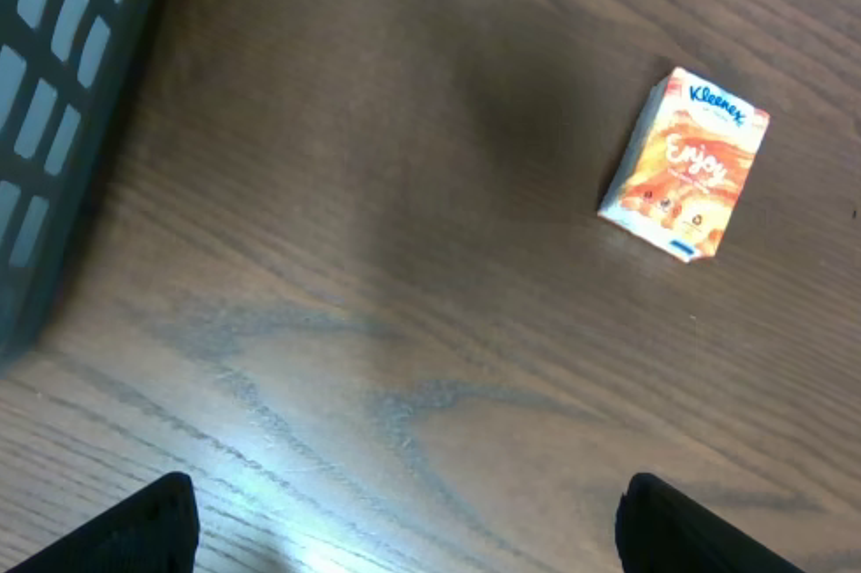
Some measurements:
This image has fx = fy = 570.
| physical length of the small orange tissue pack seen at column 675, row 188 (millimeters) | 75 |
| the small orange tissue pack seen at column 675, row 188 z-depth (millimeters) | 248 |
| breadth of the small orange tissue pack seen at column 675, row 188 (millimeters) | 52 |
